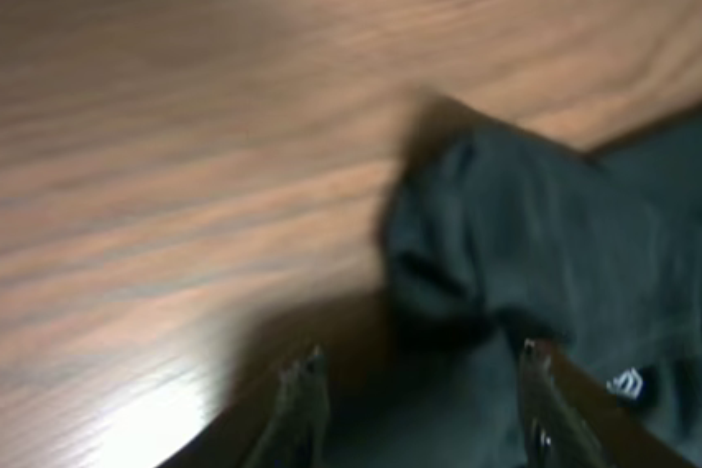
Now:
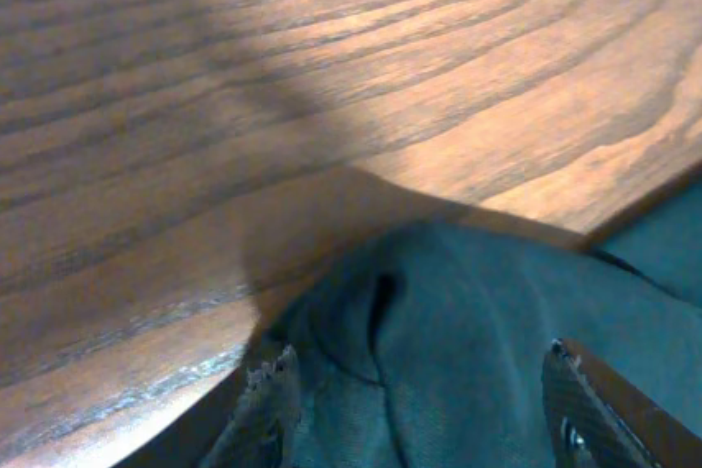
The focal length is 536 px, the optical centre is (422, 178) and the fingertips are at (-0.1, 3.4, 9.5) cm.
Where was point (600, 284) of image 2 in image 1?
[594, 183]
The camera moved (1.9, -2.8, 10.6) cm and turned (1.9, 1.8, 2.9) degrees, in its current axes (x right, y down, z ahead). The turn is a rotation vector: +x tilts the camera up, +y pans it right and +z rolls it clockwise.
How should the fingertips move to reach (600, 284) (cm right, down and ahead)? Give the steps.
In image 1: (594, 183)
Lens distortion: small
With the camera's turn undone = (594, 183) rotated by (-1.9, -1.8, -2.9) degrees = (576, 192)
Shift in y = 192 - 284 = -92 px
Pixels from centre = 192 - 178 = 14 px
Depth = (focal length × move down - pixels from centre × move ahead) / shift = (536 × (-2.8) - 14 × 10.6) / (-92) = (-1500.8 - 148.4) / (-92) = -1649.2 / (-92) = 17.9 cm
Right of the camera = (x - centre x) × depth / focal length = (600 - 422) × 17.9 / 536 = 5.9 cm
Down from the camera = (y - centre y) × depth / focal length = (284 - 178) × 17.9 / 536 = 3.5 cm
From the fingertips = (right, down, depth) - fingertips = (5.9, 3.5, 17.9) - (-0.1, 3.4, 9.5) = (6.0, 0.1, 8.4) cm
If I closed now, would that point be between the fingertips? no
